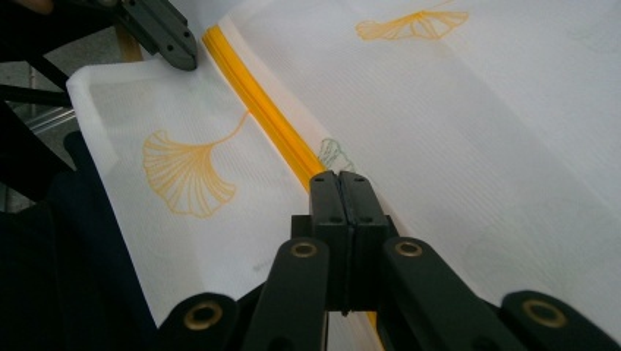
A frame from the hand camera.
Tell me the distance from the camera to the point at (504, 81). Roughly is fine.
Answer:
About 5 inches.
Of the point at (60, 304) and the point at (530, 54), is the latter farther from the camera? Return a boolean.
Answer:
false
Range to the zipper seen at (249, 100)? Roughly is fine.
Answer:
6 inches, roughly.
How far off is the point at (432, 168) from whoever took this picture? Roughly is fine.
Answer:
I'd say 5 inches.
Work out how far the point at (56, 187) is from the camera's viewpoint. Roughly is fine.
Answer:
It's 10 inches away.
Relative to the camera, is the point at (239, 250) nearer than the point at (211, 89)? Return a boolean.
Answer:
true
